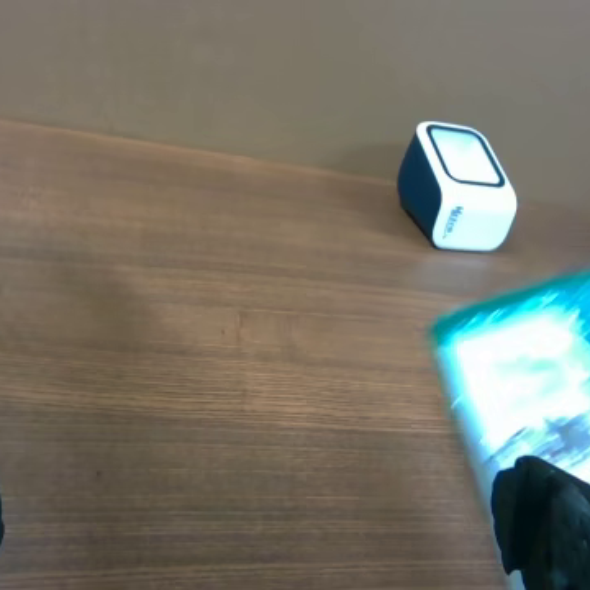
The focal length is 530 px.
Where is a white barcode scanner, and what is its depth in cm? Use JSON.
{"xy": [456, 189], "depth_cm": 50.5}
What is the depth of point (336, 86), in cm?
57.7
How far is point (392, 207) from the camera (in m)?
0.589
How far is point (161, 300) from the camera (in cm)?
38.2
